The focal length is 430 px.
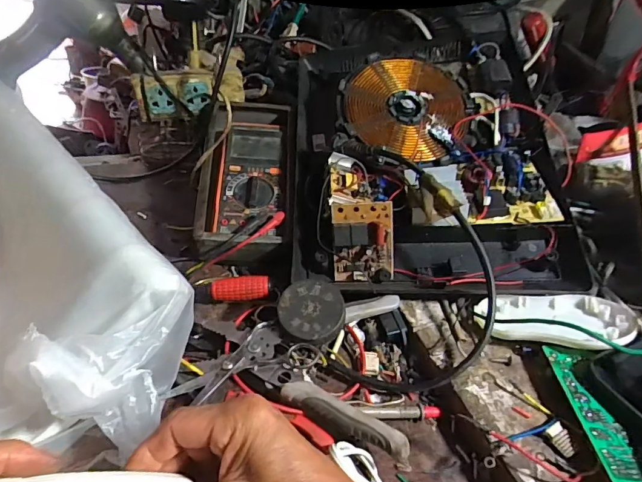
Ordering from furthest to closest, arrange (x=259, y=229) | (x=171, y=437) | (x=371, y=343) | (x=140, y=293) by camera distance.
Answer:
1. (x=259, y=229)
2. (x=371, y=343)
3. (x=140, y=293)
4. (x=171, y=437)

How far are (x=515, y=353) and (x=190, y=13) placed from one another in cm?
52.6

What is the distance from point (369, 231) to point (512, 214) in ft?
0.478

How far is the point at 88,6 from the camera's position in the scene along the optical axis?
47.7 cm

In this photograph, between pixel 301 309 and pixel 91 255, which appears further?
pixel 301 309

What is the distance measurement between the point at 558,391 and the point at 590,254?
17.7 centimetres

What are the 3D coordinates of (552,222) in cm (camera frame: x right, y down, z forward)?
(22.4, -1.8, 41.7)

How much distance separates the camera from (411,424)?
35.1cm

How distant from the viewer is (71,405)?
0.244 meters

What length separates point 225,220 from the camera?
46.0 cm

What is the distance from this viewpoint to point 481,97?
20.77 inches

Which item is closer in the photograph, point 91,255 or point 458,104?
point 91,255

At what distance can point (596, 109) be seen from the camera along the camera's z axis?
2.153 feet

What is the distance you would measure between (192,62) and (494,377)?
50.4 centimetres

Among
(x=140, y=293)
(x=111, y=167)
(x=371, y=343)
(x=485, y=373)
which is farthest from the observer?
(x=111, y=167)

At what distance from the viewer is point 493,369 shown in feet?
1.189

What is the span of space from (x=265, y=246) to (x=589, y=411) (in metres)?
0.311

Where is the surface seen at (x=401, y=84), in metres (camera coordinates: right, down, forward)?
(0.097, -0.189, 0.515)

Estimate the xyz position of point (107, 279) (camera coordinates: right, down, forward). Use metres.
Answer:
(-0.144, 0.026, 0.286)

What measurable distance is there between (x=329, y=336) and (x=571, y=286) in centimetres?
24.0

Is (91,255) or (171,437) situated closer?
(171,437)

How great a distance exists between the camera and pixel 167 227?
1.704ft

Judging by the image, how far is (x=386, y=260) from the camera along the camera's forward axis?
16.65 inches
